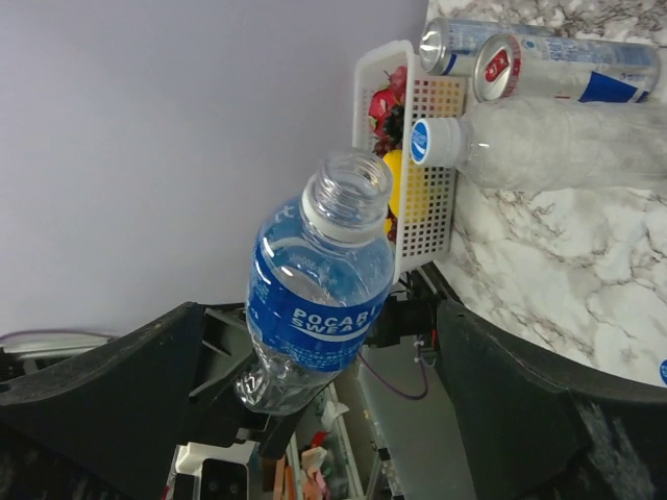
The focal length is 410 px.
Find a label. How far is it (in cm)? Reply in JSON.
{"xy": [320, 335], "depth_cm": 17.1}
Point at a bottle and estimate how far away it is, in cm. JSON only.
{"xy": [323, 266], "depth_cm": 15.9}
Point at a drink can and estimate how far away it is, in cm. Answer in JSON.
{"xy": [517, 65], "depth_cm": 28.8}
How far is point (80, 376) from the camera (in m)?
0.08
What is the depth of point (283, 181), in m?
0.83
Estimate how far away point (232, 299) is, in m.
0.93
